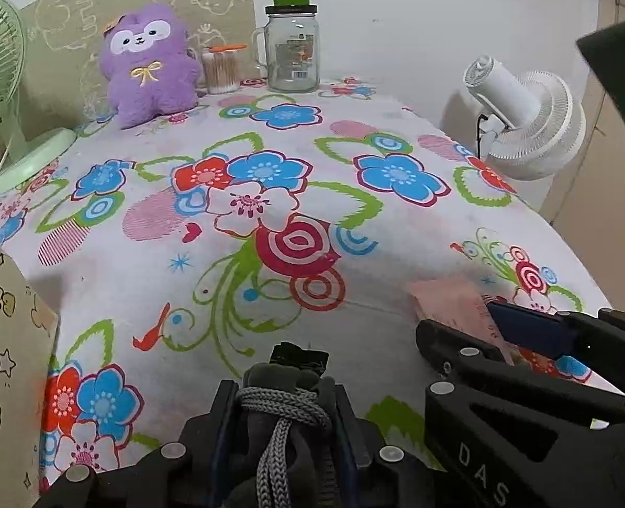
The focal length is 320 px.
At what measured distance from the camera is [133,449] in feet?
0.348

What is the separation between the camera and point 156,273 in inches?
7.11

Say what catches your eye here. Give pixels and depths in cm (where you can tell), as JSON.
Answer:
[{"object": "purple plush toy", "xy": [148, 64], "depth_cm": 34.6}, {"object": "grey drawstring pouch", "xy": [284, 435], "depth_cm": 7.8}, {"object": "glass mug jar", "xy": [291, 48]}]

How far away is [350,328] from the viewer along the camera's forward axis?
0.157 m

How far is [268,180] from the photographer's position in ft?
0.829

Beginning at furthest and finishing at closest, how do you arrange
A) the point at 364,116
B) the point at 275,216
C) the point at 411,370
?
1. the point at 364,116
2. the point at 275,216
3. the point at 411,370

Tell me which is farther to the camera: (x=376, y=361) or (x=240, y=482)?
(x=376, y=361)

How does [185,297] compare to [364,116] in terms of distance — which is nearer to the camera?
[185,297]

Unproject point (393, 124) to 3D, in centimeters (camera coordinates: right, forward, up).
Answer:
(9.9, 35.7, 15.8)

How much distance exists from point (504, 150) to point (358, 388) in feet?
2.188

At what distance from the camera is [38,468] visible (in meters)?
0.085

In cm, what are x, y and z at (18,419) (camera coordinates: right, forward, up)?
(-13.3, 8.5, -6.9)

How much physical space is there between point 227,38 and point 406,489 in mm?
618

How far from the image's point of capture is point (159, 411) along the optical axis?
0.121 metres

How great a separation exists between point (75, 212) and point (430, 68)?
72.4 cm

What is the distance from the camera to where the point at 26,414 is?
3.64 inches

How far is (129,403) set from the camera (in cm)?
12.2

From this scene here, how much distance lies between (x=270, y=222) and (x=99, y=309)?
0.124 m
